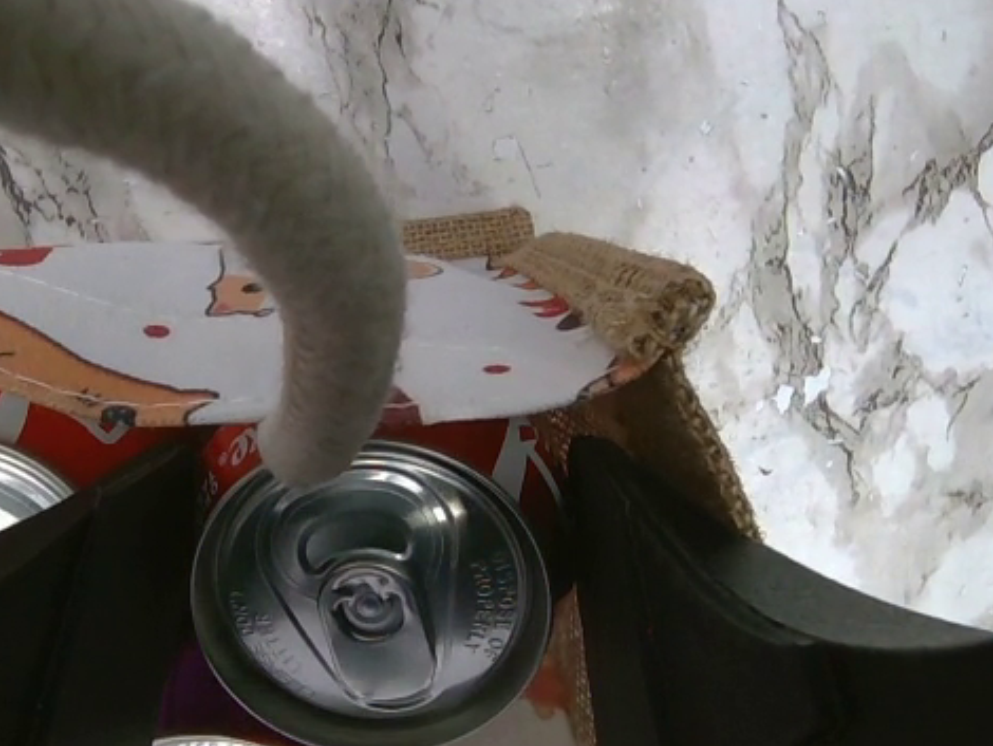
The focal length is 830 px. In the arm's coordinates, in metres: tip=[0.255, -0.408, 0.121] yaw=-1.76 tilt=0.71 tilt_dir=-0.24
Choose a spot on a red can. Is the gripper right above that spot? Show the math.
Red can: at (85, 449)
Going straight down, the gripper lands at: (383, 456)
Gap right in the picture ≈ -0.051 m
Gap up in the picture ≈ 0.004 m
Picture right, in the arm's axes = (cos(yaw), sin(yaw)) = (cos(-1.76), sin(-1.76)) = (-0.188, -0.982)
Picture up, in the arm's axes = (-sin(yaw), cos(yaw)) = (0.982, -0.188)
Move = gap right · picture right + gap up · picture up = -0.051 · (-0.188, -0.982) + 0.004 · (0.982, -0.188) = (0.014, 0.049) m
Goal = tip + move = (0.255, -0.408) + (0.014, 0.049) = (0.269, -0.359) m
Length of the move = √(0.014² + 0.049²) = 0.051 m
Lined up (within 0.02 m)? 0.051 ≥ 0.02, so no
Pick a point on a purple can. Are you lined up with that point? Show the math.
Purple can: at (216, 744)
Going straight down, the gripper lands at: (383, 456)
Gap right in the picture ≈ -0.028 m
Gap up in the picture ≈ -0.041 m
Picture right, in the arm's axes = (cos(yaw), sin(yaw)) = (cos(-1.76), sin(-1.76)) = (-0.188, -0.982)
Picture up, in the arm's axes = (-sin(yaw), cos(yaw)) = (0.982, -0.188)
Move = gap right · picture right + gap up · picture up = -0.028 · (-0.188, -0.982) + (-0.041) · (0.982, -0.188) = (-0.035, 0.035) m
Goal = tip + move = (0.255, -0.408) + (-0.035, 0.035) = (0.220, -0.373) m
Length of the move = √((-0.035)² + 0.035²) = 0.049 m
Lined up (within 0.02 m)? 0.049 ≥ 0.02, so no
